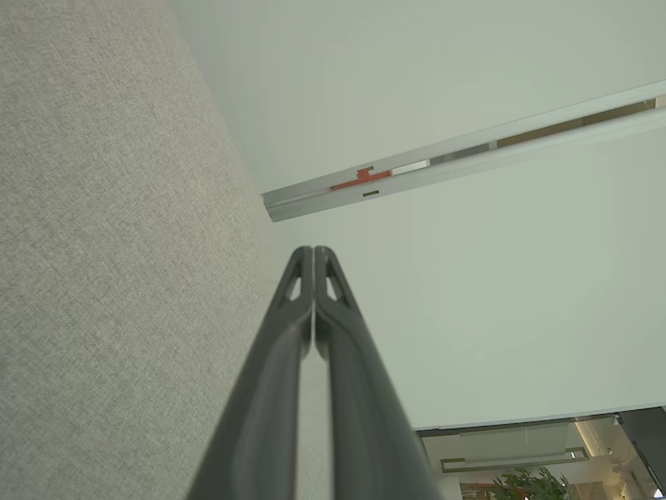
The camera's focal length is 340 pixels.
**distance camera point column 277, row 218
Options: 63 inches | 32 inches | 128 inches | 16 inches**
32 inches

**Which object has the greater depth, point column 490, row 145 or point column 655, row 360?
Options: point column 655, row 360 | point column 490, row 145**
point column 655, row 360

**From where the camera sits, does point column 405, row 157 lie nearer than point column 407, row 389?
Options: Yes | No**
Yes

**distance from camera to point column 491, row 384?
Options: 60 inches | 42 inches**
42 inches

